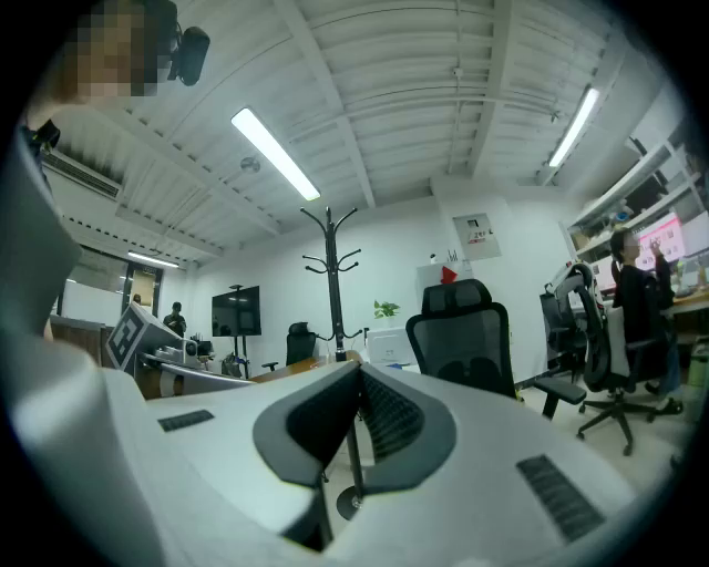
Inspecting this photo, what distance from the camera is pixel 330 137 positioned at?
139.0 cm

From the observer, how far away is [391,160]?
1.741 metres

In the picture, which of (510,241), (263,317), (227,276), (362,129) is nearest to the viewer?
(362,129)

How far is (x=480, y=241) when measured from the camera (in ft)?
5.375

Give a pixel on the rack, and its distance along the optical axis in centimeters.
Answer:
(331, 291), 77.7 centimeters

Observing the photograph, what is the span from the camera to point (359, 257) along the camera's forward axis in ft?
7.262

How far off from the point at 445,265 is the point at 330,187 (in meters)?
1.768

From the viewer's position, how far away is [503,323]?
63.5cm

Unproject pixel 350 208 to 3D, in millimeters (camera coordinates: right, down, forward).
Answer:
(-89, -1124, 2445)

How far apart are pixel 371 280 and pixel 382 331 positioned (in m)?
1.086

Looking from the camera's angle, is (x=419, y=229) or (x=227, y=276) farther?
(x=227, y=276)

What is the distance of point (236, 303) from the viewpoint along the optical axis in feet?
7.343

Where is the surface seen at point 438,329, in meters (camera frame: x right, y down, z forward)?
(0.397, 0.232, 0.749)

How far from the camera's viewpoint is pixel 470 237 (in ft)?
5.524

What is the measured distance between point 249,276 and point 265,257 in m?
0.469

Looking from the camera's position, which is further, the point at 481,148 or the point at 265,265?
the point at 265,265

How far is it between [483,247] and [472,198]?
2.244 ft

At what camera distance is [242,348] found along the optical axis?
2.290m
